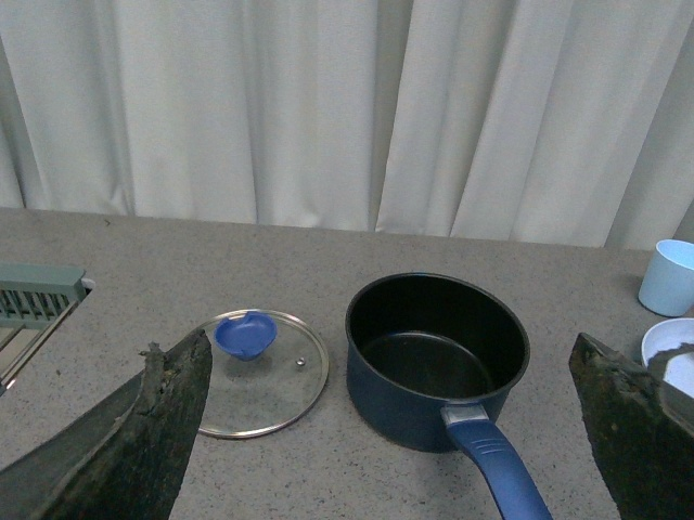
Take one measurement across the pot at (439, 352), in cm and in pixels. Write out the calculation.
Real span ≈ 13.6 cm
Opposite edges: (358, 411), (508, 392)
Apparent span = √((508 - 358)² + (411 - 392)²) = 151 px
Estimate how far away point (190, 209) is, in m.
0.709
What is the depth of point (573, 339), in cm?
53.2
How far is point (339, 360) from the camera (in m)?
0.476
